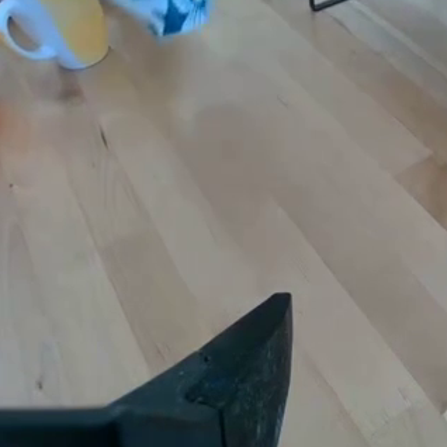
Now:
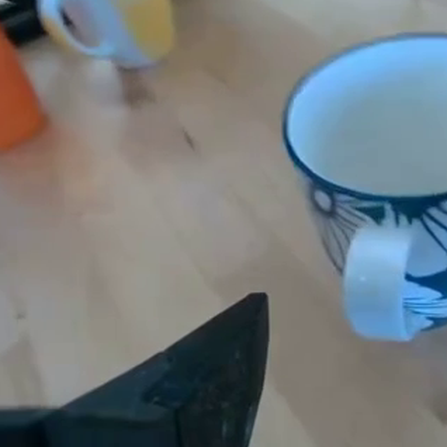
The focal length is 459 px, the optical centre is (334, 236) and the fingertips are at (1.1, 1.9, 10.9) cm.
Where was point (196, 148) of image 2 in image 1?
[107, 144]
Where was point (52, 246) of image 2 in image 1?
out of view
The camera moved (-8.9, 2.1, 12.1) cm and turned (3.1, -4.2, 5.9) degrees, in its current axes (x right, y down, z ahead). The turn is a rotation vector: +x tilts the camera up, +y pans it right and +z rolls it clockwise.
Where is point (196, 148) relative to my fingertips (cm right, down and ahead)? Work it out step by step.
Match in image 1: (107, 144)
Lens distortion: small
With the camera's turn undone = (107, 144) rotated by (-3.1, 4.2, -5.9) degrees = (142, 193)
Shift in x = 142 - 196 = -54 px
Pixels from centre = 142 - 334 = -192 px
Depth = (focal length · move right - pixels from centre · move ahead) / shift = (459 · (-8.9) - (-192) · 12.1) / (-54) = (-4085.1 - (-2323.2)) / (-54) = -1761.9 / (-54) = 32.6 cm
Right of the camera = (x - centre x) · depth / focal length = (196 - 334) · 32.6 / 459 = -9.8 cm
Down from the camera = (y - centre y) · depth / focal length = (148 - 236) · 32.6 / 459 = -6.3 cm
From the fingertips = (right, down, depth) - fingertips = (-9.8, -6.3, 32.6) - (1.1, 1.9, 10.9) = (-10.9, -8.2, 21.7) cm
Between the fingers? no
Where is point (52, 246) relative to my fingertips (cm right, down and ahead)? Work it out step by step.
Match in image 1: out of view, so can't triangulate
Estimated depth ≈ 28.5 cm
Right of the camera ≈ -17.7 cm
Down from the camera ≈ 0.6 cm
From the fingertips = (right, down, depth) - fingertips = (-17.7, 0.6, 28.5) - (1.1, 1.9, 10.9) = (-18.8, -1.3, 17.6) cm
Between the fingers? no
